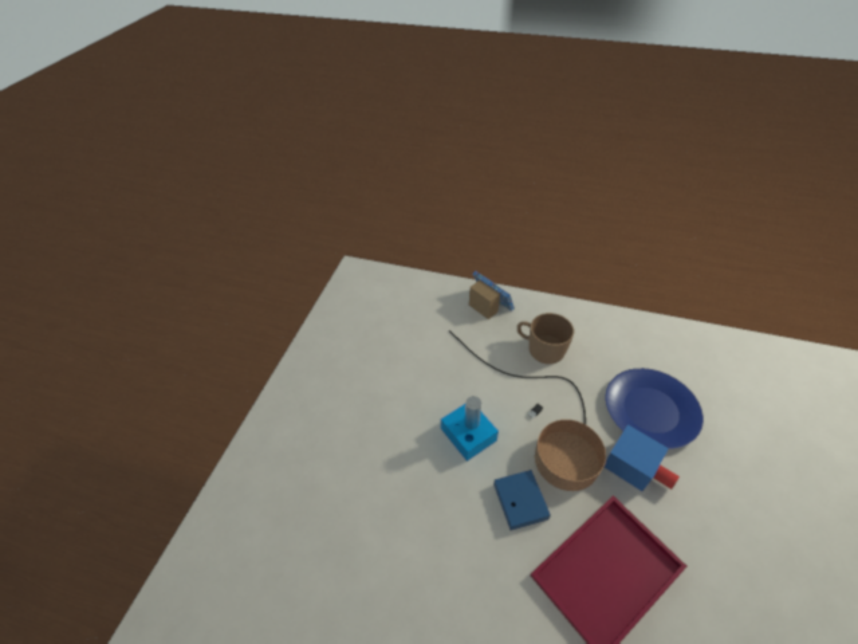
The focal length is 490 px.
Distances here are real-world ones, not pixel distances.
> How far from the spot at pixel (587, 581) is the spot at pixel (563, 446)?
about 229 mm
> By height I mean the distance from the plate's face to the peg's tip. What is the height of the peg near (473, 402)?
about 69 mm
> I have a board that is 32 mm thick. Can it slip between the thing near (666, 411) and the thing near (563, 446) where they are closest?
yep
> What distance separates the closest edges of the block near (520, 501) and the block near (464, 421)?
about 61 mm
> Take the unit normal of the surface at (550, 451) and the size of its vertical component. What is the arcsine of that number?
about 90°
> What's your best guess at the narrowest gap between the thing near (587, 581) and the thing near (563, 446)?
about 36 mm
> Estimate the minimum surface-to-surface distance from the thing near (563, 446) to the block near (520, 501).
about 17 mm
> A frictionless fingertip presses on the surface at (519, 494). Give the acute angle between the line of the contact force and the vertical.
about 0°
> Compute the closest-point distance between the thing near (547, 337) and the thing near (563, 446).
about 153 mm
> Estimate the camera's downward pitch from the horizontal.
about 49°
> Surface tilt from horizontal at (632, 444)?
about 0°
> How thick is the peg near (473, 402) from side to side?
about 28 mm
